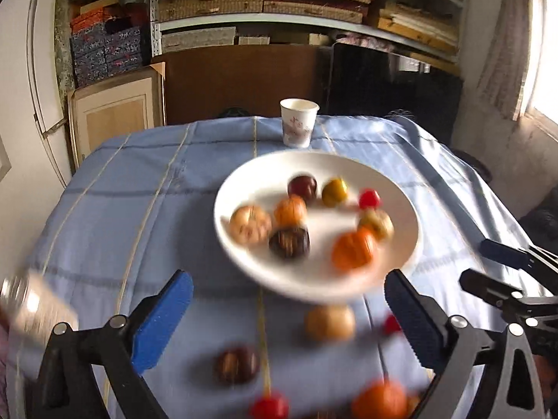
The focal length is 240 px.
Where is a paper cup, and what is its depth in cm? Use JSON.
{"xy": [298, 113], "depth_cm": 40.3}
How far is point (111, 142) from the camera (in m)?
0.44
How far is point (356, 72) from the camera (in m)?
1.04
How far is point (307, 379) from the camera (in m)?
0.16
